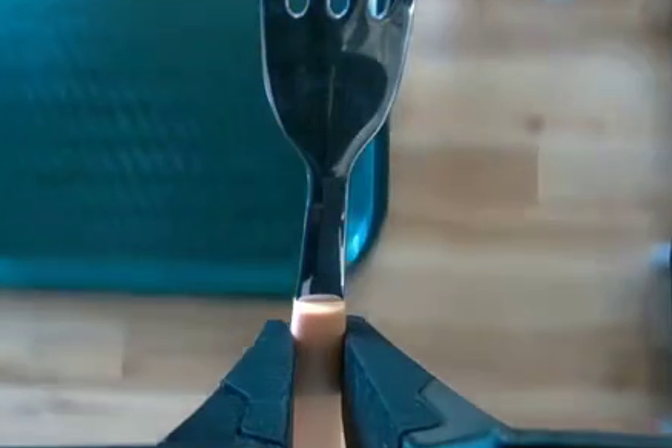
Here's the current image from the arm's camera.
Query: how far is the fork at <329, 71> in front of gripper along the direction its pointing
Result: Looks like 0.4 in.
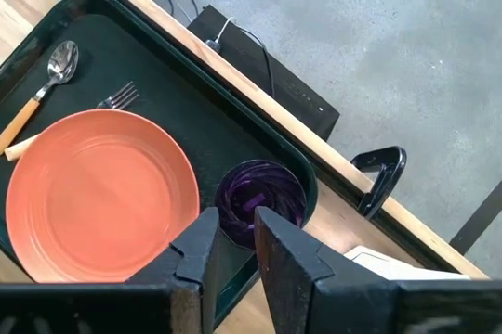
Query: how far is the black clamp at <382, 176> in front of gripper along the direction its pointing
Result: Looks like 9.9 in.
